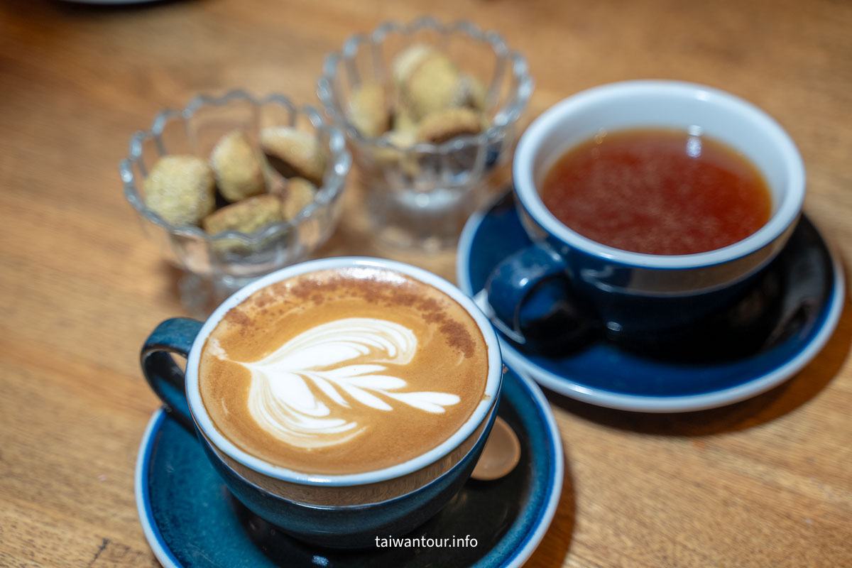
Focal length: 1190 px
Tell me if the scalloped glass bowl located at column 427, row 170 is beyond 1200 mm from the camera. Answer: no
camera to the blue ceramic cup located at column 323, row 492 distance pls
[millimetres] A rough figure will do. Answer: 357
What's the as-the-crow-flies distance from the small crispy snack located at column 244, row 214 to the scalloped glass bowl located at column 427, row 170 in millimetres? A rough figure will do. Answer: 89
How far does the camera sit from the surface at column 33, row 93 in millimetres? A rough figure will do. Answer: 613
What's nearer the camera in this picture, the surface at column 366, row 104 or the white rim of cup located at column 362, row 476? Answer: white rim of cup located at column 362, row 476
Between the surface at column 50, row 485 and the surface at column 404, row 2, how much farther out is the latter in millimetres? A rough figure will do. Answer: 264
